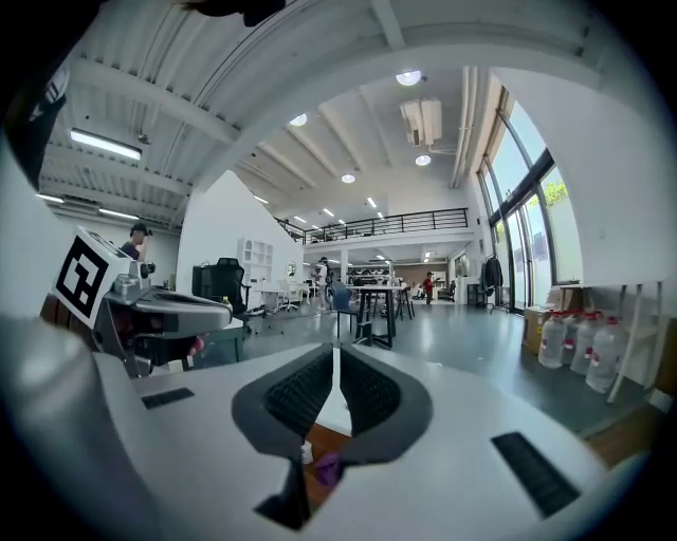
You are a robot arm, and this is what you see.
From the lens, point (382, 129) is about 420.2 centimeters away.
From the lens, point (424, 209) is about 566.6 centimeters away.
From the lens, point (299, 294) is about 513.4 centimeters away.
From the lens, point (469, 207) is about 457.6 centimeters away.
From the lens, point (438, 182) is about 537.9 centimeters away.
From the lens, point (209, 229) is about 271.9 centimeters away.
